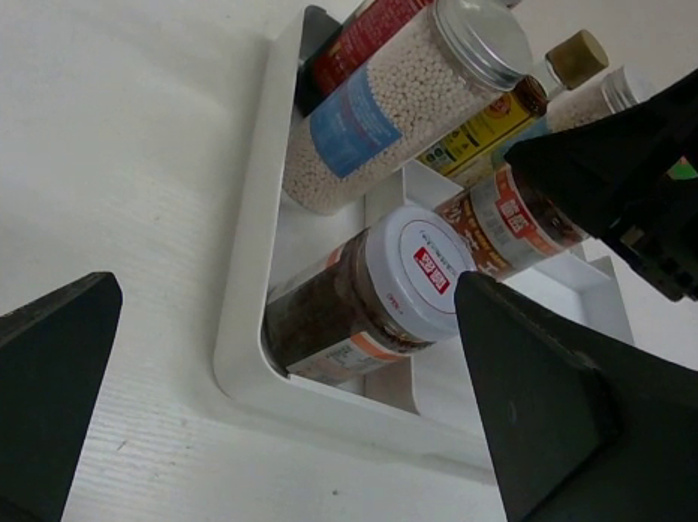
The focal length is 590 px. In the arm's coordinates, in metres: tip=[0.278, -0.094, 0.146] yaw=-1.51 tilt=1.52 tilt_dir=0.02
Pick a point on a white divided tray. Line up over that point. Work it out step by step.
White divided tray: pixel (412, 407)
Where the gripper would land: (94, 416)
Error right in the picture ~ 0.146 m
Error up in the picture ~ 0.022 m
Picture right, in the arm's axes = (cos(yaw), sin(yaw)) = (cos(-1.51), sin(-1.51)) = (0.061, -0.998)
Picture up, in the arm's axes = (-sin(yaw), cos(yaw)) = (0.998, 0.061)
Move = error right * picture right + error up * picture up = 0.146 * (0.061, -0.998) + 0.022 * (0.998, 0.061) = (0.031, -0.144) m
Goal = tip + move = (0.278, -0.094) + (0.031, -0.144) = (0.309, -0.238) m
Length of the move = sqrt(0.031**2 + (-0.144)**2) = 0.147 m
Lined up before the move (within 0.02 m)? 0.147 >= 0.02, so no
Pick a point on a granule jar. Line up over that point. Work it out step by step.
Granule jar: pixel (459, 56)
Where the gripper would land: (94, 416)
Error right in the picture ~ 0.085 m
Error up in the picture ~ 0.143 m
Picture right, in the arm's axes = (cos(yaw), sin(yaw)) = (cos(-1.51), sin(-1.51)) = (0.061, -0.998)
Picture up, in the arm's axes = (-sin(yaw), cos(yaw)) = (0.998, 0.061)
Move = error right * picture right + error up * picture up = 0.085 * (0.061, -0.998) + 0.143 * (0.998, 0.061) = (0.148, -0.076) m
Goal = tip + move = (0.278, -0.094) + (0.148, -0.076) = (0.426, -0.170) m
Length of the move = sqrt(0.148**2 + (-0.076)**2) = 0.166 m
Lined up before the move (within 0.02 m)? 0.166 >= 0.02, so no
